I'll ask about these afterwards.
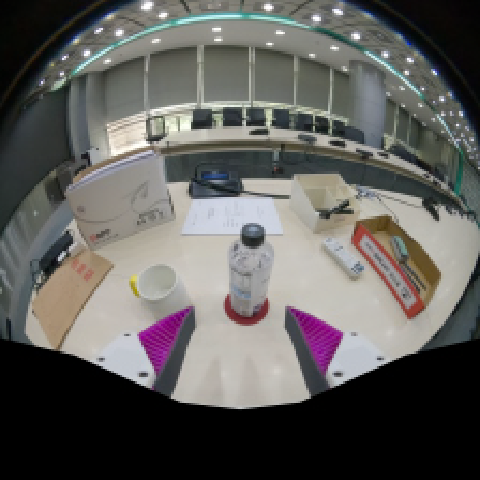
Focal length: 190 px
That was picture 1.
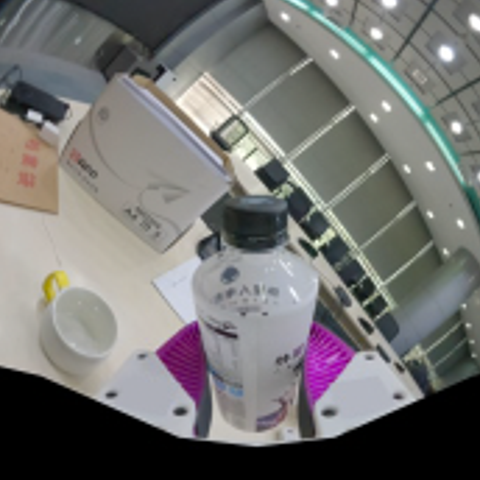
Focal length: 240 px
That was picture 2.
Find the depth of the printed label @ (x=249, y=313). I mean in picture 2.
0.08 meters, roughly.

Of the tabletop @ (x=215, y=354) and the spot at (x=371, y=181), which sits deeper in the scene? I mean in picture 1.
The spot at (x=371, y=181), it's more distant.

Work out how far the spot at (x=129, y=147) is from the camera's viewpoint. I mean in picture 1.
3.80 meters or so.

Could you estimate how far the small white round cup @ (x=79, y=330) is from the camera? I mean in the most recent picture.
Looks like 0.25 meters.

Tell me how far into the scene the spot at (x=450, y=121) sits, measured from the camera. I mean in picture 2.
The depth is 1.76 meters.

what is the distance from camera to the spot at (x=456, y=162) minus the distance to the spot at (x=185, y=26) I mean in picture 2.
About -0.47 meters.

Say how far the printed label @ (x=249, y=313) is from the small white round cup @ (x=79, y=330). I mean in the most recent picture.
About 0.28 meters.

